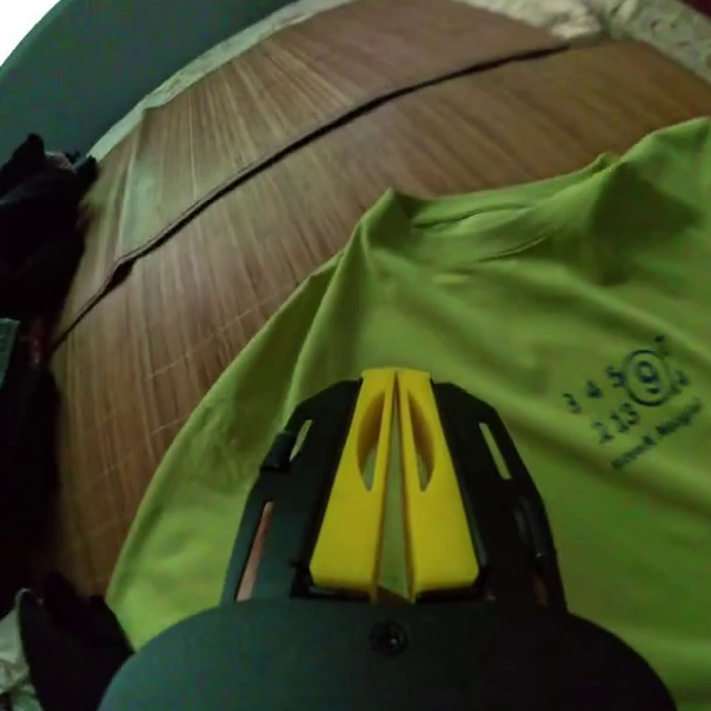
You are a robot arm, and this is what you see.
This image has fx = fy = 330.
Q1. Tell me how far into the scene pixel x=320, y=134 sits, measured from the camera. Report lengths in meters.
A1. 0.450 meters

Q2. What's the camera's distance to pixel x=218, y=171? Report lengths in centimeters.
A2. 50.6 centimeters

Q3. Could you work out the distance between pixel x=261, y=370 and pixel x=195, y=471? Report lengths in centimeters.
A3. 12.9 centimeters

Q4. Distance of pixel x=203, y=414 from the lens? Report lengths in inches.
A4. 12.5 inches

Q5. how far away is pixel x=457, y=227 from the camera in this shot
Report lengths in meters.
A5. 0.315 meters

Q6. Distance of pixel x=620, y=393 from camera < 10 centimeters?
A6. Nope

